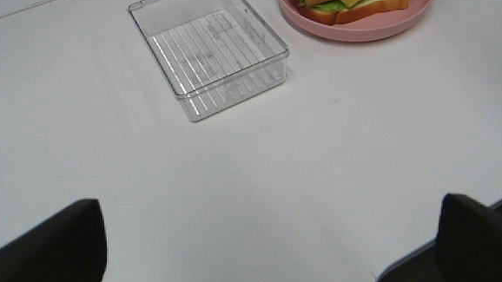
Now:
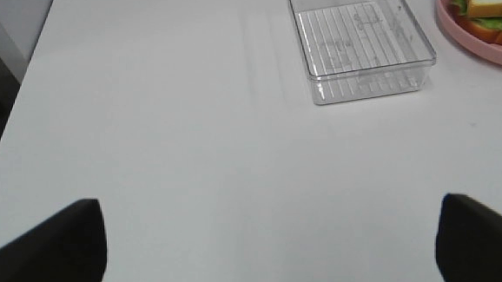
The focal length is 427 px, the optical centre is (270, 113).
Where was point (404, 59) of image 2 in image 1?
[263, 57]
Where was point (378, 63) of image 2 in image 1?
[241, 67]
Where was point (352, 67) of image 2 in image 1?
[218, 76]
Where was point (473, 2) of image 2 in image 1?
out of view
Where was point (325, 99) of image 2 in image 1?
[199, 114]
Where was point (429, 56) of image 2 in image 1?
[282, 49]
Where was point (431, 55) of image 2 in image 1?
[283, 47]
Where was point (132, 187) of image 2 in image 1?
hidden
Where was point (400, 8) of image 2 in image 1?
[247, 11]
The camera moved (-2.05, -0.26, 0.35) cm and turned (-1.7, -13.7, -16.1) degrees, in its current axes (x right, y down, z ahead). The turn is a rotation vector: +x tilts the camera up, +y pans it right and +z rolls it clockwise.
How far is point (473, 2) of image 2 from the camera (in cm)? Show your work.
In image 1: out of view, so can't triangulate
Depth ≈ 48.9 cm
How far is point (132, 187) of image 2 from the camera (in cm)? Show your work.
In image 1: hidden, so can't triangulate
Depth ≈ 42.2 cm
